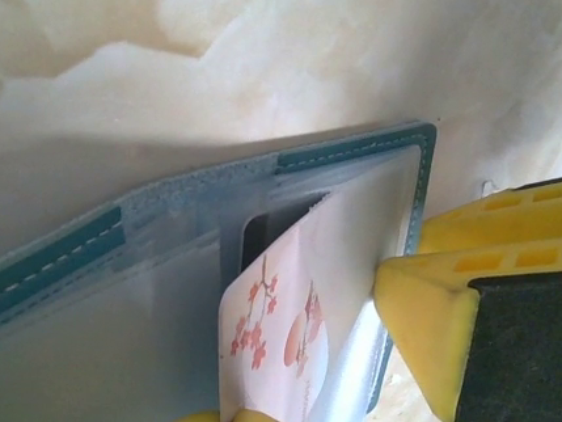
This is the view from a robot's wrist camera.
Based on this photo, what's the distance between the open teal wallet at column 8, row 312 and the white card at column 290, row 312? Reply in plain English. It comes to 0.058 meters.
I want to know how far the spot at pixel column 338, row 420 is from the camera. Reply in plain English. Roughly 0.158 meters from the viewpoint.
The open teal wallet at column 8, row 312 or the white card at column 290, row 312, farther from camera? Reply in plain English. The white card, I'd say.
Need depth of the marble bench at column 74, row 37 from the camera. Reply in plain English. Its depth is about 0.075 meters.
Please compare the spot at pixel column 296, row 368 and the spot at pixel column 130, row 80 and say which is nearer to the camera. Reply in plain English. Closer: the spot at pixel column 130, row 80
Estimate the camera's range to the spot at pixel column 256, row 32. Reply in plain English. 0.098 meters or so.
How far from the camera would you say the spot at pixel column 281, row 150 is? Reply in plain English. It's roughly 0.113 meters from the lens.
